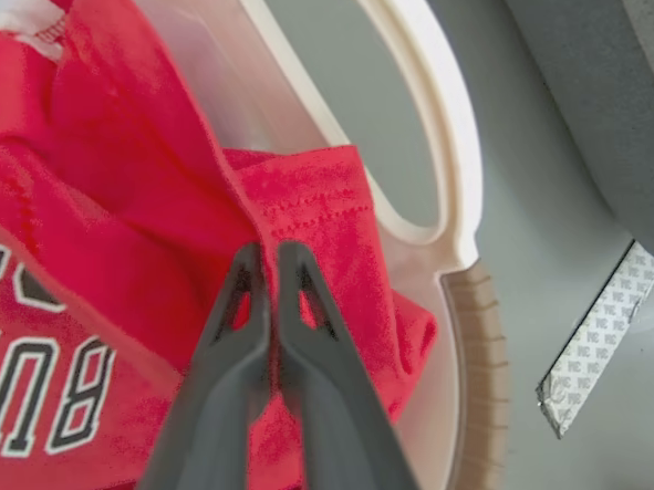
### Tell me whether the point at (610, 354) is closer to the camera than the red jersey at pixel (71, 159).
no

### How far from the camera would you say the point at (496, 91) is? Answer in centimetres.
around 38.3 centimetres

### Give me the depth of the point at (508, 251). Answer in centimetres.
around 38.1 centimetres

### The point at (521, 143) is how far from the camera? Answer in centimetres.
around 39.2 centimetres

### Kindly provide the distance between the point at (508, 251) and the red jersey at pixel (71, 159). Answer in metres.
around 0.312 metres

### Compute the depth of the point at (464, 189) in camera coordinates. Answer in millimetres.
around 122 millimetres

